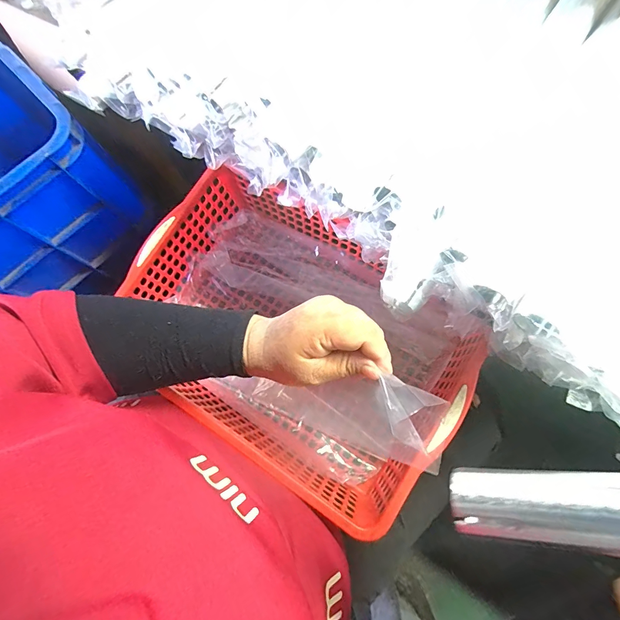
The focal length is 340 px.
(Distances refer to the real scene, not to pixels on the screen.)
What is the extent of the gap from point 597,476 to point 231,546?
19.3cm

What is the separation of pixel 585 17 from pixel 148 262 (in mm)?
469

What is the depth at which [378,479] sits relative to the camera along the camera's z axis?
1.230ft

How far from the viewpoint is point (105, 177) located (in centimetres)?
54.7

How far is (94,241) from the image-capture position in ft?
2.00

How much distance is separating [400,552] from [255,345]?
0.31m

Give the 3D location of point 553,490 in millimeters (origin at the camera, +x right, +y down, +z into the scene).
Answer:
(102, 76, 141)

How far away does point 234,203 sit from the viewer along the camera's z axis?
473 mm

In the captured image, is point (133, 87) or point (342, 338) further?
point (133, 87)

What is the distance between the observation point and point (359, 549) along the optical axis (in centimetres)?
38.3

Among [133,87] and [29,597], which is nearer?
[29,597]

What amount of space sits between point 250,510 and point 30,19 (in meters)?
1.03

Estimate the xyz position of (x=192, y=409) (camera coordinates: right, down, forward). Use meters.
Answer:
(-0.118, 0.101, 0.347)

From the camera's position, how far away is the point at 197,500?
217 mm

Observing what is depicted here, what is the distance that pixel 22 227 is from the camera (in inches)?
19.79

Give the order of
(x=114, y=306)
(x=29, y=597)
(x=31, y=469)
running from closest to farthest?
1. (x=29, y=597)
2. (x=31, y=469)
3. (x=114, y=306)

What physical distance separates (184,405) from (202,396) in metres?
0.05

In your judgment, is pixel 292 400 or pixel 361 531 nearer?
pixel 361 531

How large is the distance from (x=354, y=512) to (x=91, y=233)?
1.930 feet

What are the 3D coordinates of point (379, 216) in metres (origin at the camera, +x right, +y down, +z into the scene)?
(0.057, -0.076, 0.282)

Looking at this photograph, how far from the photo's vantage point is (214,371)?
0.30 metres

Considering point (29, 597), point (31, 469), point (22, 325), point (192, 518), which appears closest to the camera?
point (29, 597)

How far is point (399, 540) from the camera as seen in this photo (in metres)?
0.39
